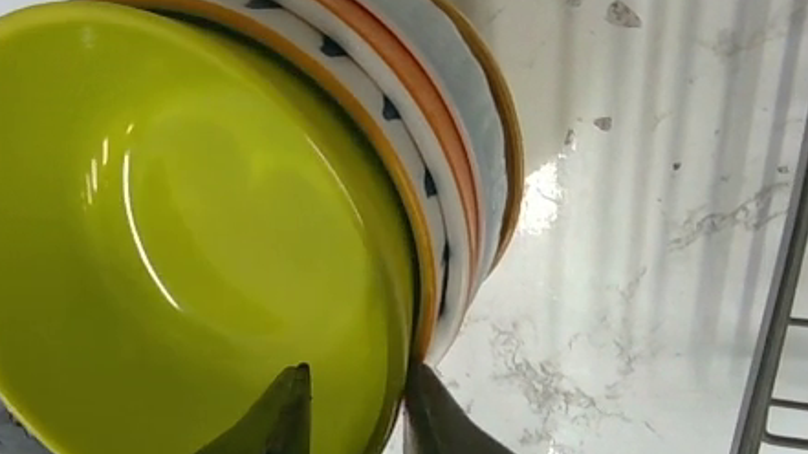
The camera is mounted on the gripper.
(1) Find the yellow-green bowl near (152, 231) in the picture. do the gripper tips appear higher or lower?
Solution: Lower.
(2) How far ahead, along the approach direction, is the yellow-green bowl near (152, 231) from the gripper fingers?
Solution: 5.1 cm.
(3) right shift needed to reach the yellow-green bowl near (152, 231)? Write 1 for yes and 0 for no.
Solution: 0
